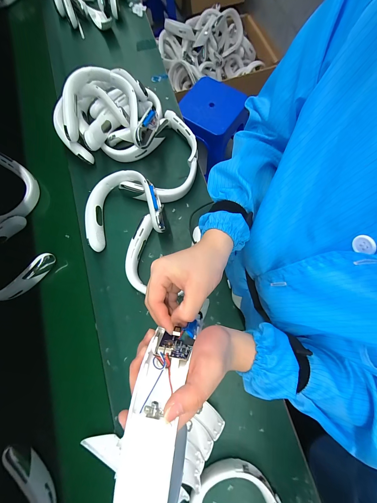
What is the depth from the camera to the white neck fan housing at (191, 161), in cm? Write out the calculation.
Edge pixels: (184, 122), (136, 199)
Real size across the line of sight ≈ 26.5 cm
Apparent size = √((184 − 136)² + (199 − 122)²) = 91 px
Focal length ≈ 220 px
Depth = focal length × real size ÷ apparent size = 220 × 26.5 ÷ 91 = 64.1 cm
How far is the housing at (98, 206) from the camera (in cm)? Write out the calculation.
Edge pixels: (84, 225), (160, 200)
Real size across the line of sight ≈ 21.2 cm
Apparent size = √((160 − 84)² + (225 − 200)²) = 80 px
Depth = focal length × real size ÷ apparent size = 220 × 21.2 ÷ 80 = 58.3 cm
